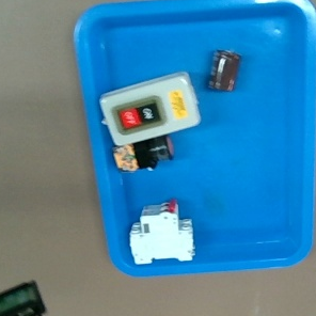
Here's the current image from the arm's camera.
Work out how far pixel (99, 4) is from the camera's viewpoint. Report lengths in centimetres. Around 46.0 cm.
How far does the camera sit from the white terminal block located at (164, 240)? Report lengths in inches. Around 20.3 in.
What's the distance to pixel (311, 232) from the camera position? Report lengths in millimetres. Around 508 mm.
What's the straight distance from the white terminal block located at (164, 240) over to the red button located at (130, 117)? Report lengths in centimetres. Around 16.2 cm.
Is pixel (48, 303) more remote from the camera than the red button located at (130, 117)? Yes.
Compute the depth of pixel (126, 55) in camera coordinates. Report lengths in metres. Around 0.494 m.
